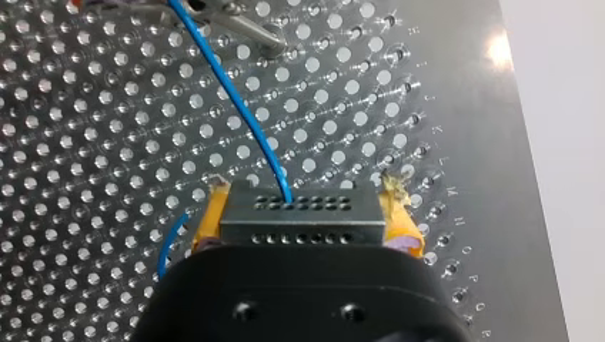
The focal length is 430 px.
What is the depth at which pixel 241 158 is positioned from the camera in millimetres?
295

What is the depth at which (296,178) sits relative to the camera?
29.6cm

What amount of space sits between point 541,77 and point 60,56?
0.323 m

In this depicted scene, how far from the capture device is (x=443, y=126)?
28.9cm

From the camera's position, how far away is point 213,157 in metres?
0.297

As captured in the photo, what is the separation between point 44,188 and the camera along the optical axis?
314mm

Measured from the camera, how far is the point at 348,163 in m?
0.292

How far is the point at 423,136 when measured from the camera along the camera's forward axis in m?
0.290

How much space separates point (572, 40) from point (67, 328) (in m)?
0.418

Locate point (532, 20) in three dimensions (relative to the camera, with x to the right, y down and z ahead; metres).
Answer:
(0.148, -0.105, 0.279)

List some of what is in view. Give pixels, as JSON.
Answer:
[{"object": "thin blue cable", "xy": [236, 100]}, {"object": "grey perforated metal connector", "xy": [300, 215]}]

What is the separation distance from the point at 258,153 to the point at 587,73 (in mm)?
224

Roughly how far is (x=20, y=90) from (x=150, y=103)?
0.095 meters

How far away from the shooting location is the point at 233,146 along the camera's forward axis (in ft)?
0.965

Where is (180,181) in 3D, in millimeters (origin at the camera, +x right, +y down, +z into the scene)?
(-87, -1, 302)
